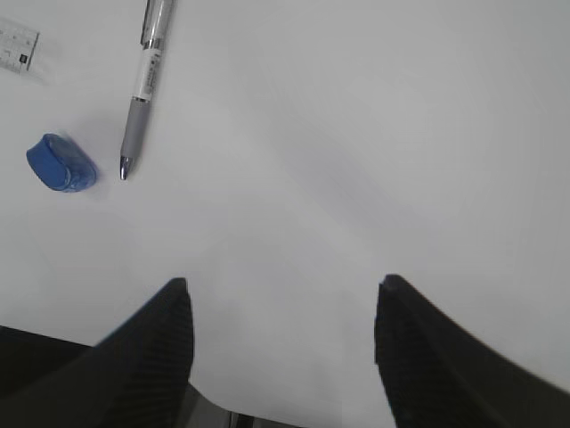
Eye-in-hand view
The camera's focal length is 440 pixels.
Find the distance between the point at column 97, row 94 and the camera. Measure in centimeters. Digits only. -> 30.0
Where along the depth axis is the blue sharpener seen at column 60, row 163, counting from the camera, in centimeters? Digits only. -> 27.0
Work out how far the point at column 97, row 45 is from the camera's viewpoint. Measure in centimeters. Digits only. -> 29.7
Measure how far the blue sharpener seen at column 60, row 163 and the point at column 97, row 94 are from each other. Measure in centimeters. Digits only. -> 5.9
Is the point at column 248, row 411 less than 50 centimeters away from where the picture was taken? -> Yes
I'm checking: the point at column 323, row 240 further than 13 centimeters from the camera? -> Yes
